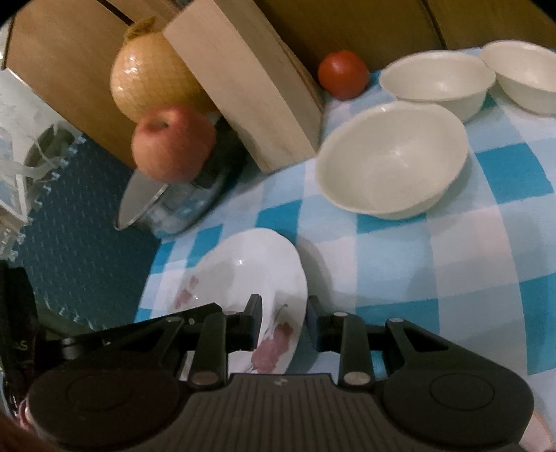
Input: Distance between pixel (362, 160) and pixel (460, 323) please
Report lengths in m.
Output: About 0.143 meters, straight-line.
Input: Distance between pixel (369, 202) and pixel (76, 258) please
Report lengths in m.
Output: About 0.686 meters, straight-line.
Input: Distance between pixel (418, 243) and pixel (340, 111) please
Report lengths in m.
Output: About 0.212 meters, straight-line.
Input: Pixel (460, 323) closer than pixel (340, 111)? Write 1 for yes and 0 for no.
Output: 1
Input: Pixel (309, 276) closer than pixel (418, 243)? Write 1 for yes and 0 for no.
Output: 0
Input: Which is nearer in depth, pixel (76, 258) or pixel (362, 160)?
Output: Looks like pixel (362, 160).
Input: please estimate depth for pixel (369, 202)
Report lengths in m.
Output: The depth is 0.186 meters.
